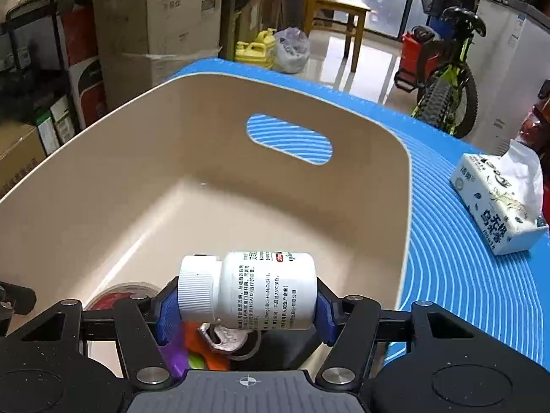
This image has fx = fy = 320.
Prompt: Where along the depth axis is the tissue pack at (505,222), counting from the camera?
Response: That's 26.9 cm.

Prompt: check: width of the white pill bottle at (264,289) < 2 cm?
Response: No

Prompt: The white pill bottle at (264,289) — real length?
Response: Probably 5.1 cm.

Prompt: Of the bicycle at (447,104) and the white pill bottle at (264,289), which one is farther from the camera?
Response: Probably the bicycle.

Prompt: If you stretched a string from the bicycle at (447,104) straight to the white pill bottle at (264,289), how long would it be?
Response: It comes to 63.3 cm.

